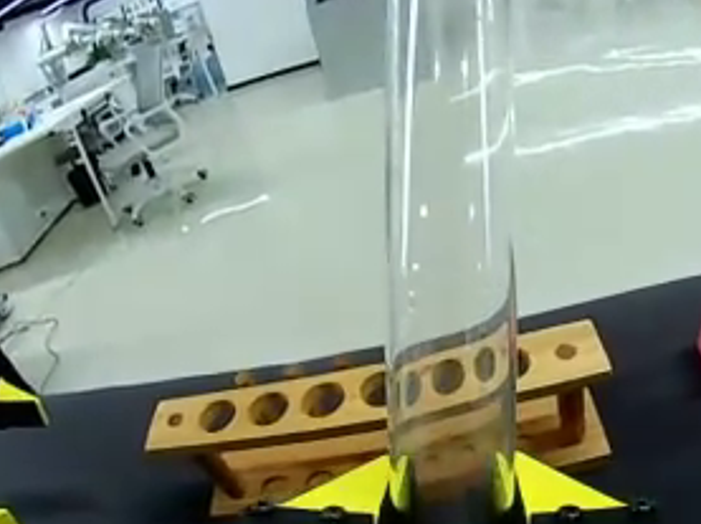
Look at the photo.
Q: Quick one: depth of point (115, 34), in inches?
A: approx. 159.3 in
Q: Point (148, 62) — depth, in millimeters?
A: approx. 3014 mm
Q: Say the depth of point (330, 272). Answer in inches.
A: approx. 79.3 in
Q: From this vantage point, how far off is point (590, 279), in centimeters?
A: approx. 156.4 cm
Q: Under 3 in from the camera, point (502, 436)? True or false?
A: false
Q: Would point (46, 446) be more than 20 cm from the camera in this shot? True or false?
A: true
